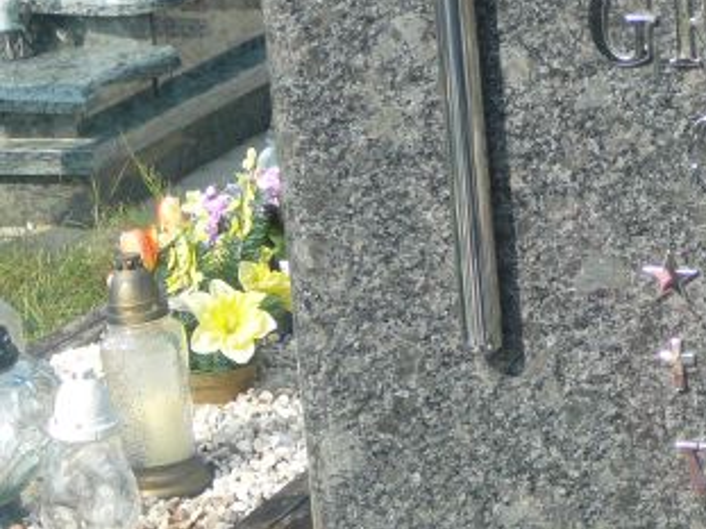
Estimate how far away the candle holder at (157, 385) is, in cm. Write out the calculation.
Opposite edges: (121, 240), (171, 497)
True size ≈ 28.4 cm
Apparent size = √((171 − 121)² + (497 − 240)²) = 262 px
Focal length ≈ 3230 px
Depth = focal length × true size / apparent size = 3230 × 28.4 / 262 = 350.1 cm
